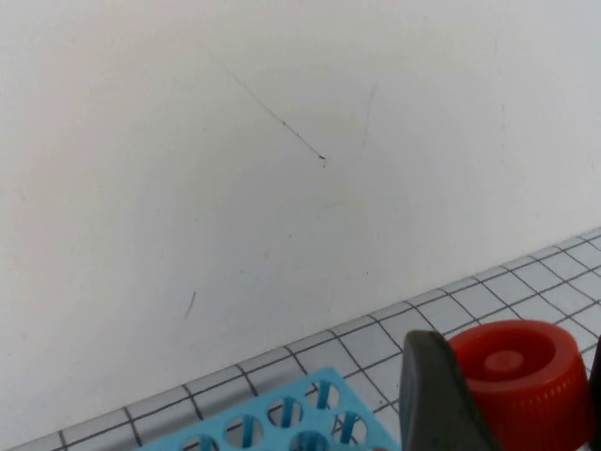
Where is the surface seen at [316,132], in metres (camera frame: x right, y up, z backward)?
(0.011, 0.077, -0.446)

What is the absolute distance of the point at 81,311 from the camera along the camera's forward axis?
0.417 meters

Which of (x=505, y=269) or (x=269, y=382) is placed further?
(x=505, y=269)

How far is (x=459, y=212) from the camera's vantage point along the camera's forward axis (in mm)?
591

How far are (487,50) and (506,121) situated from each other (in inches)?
3.45

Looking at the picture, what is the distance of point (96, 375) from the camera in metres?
0.454

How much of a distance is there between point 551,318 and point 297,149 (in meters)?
0.358

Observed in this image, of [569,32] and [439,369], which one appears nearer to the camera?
[439,369]

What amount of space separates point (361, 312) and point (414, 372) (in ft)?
1.644

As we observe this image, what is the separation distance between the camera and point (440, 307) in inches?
24.33

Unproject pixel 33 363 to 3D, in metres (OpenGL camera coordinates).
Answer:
(-0.195, -0.096, -0.418)

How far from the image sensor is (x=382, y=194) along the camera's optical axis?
0.519 metres

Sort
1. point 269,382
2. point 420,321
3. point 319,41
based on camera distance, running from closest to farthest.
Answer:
point 319,41 < point 269,382 < point 420,321

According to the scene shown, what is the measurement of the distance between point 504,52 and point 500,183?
0.483 ft

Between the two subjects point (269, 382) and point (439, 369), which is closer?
point (439, 369)

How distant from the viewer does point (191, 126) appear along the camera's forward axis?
389 millimetres

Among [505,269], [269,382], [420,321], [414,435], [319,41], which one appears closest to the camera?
[414,435]

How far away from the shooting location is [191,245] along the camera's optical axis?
438 mm

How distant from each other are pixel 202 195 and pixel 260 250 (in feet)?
0.262

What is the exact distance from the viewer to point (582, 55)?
564mm

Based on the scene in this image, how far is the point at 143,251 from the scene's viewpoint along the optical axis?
420mm

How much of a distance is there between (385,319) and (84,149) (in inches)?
13.93

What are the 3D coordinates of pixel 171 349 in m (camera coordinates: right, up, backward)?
(-0.110, -0.100, -0.481)
